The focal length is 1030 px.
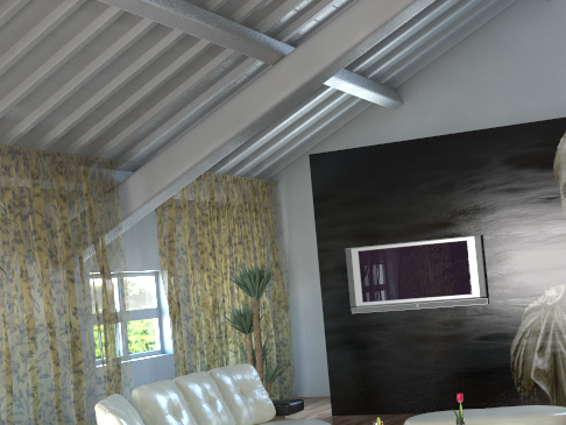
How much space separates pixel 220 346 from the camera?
16.8 metres

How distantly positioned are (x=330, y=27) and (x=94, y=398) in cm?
631

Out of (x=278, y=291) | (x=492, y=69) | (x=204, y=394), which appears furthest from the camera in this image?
(x=278, y=291)

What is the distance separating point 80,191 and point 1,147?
2074mm

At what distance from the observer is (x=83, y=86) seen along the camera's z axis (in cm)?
799

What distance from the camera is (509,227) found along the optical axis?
9.50 meters

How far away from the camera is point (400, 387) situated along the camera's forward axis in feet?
32.5

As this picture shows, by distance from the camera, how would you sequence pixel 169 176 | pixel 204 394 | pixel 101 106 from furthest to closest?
pixel 169 176
pixel 101 106
pixel 204 394

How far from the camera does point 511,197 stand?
9.50m

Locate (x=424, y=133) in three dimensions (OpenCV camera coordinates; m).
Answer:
(1.58, -0.88, 11.60)

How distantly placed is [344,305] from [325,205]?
1.01m

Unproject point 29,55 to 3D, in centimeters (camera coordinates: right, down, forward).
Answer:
(-176, -109, 717)

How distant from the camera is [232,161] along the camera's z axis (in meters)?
11.1

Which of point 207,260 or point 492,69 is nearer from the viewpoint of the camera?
point 492,69

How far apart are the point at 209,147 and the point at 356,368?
272 centimetres

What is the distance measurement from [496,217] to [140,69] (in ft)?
11.8

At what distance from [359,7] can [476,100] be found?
330 cm

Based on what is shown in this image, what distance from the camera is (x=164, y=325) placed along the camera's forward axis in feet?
37.7

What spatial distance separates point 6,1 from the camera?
6443 millimetres

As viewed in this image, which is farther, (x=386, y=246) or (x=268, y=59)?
(x=386, y=246)

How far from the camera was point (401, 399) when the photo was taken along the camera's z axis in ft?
32.4

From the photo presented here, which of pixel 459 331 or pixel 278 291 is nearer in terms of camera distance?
pixel 459 331

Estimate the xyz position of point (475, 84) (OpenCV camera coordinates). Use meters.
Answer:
(2.11, -1.40, 11.38)
